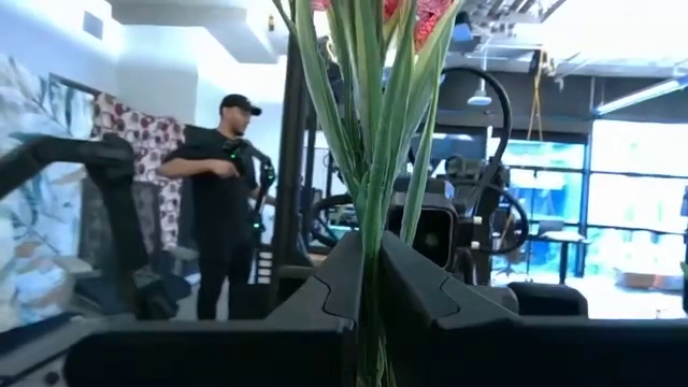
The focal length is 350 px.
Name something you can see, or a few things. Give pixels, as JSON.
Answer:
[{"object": "person", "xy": [220, 204]}]

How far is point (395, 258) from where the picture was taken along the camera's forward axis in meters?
0.085

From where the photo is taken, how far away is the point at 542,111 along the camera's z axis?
4.345 meters

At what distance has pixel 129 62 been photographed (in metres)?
3.567

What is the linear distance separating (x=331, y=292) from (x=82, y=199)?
9.386 feet

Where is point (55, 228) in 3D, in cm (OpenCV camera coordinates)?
(-176.4, 23.7, 212.8)

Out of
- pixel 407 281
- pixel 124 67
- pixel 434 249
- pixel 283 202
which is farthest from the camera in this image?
pixel 124 67

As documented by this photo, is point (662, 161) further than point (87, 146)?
Yes

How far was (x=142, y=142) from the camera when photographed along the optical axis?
3.022 m

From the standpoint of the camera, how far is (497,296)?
197mm

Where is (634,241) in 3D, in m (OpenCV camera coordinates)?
(3.596, 0.629, 4.238)

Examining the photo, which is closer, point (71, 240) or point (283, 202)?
point (283, 202)

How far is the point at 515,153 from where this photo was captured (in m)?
4.398

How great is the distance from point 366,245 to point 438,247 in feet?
0.470

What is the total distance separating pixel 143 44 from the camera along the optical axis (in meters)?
3.593

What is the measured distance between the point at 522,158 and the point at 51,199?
4688 millimetres

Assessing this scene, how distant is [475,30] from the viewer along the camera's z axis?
3.269 meters

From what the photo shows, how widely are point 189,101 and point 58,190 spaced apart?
172.3 cm
